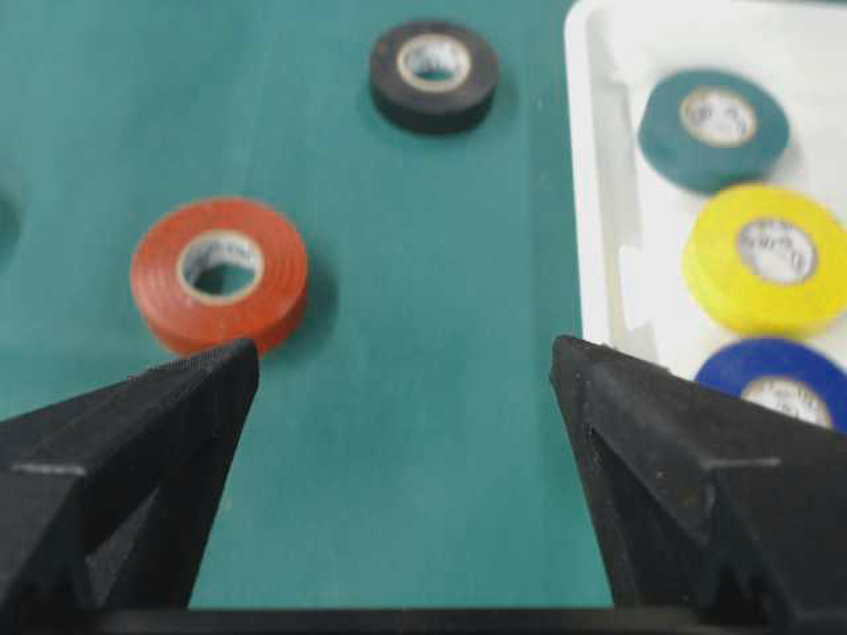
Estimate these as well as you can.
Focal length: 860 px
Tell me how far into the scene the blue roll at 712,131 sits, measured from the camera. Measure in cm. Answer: Estimated at 41.7 cm.
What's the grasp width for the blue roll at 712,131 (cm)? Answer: Approximately 6.5 cm.
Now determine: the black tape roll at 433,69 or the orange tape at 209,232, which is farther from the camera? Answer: The black tape roll is more distant.
